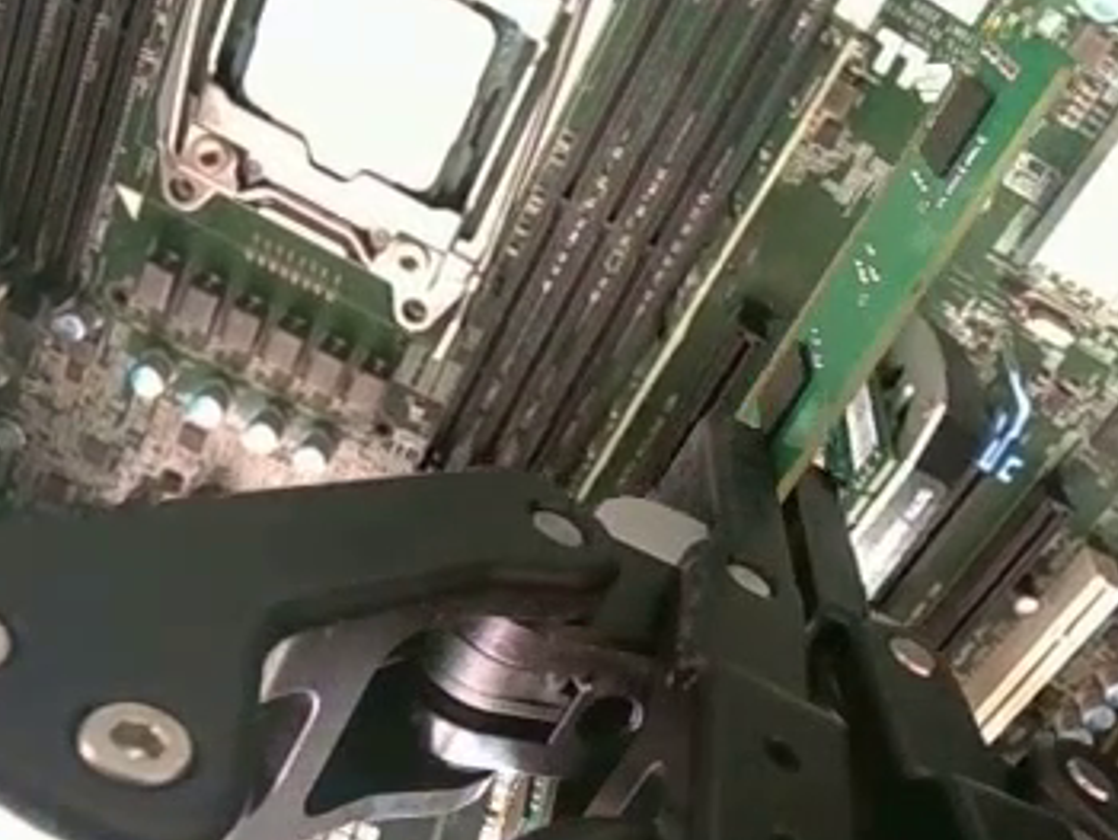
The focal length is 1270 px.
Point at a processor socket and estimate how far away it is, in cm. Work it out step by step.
Position in the image: (368, 49)
Edge pixels: (189, 13), (561, 117)
Size in pixels = sqrt((561 - 189)^2 + (117 - 13)^2) = 386 px
Actual size: about 7.7 cm
Depth = focal length * actual size / size in pixels = 1270 * 7.7 / 386 = 25.3 cm
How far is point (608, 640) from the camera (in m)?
0.12
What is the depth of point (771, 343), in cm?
27.8
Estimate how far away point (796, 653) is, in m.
0.12
